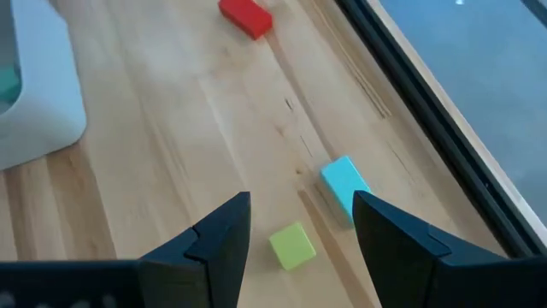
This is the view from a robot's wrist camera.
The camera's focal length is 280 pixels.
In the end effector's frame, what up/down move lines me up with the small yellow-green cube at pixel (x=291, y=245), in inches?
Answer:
down by 3.7in
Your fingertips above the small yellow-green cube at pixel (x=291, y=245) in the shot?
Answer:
yes
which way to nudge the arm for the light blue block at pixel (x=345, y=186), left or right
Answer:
right
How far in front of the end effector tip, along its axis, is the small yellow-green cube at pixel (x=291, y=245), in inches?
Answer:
approx. 3.6in
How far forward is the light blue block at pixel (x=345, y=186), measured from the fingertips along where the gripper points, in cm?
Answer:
approx. 13.5cm
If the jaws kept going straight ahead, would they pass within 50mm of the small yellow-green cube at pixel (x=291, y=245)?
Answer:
no
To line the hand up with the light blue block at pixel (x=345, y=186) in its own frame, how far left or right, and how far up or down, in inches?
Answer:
right by 2.0in / down by 2.5in
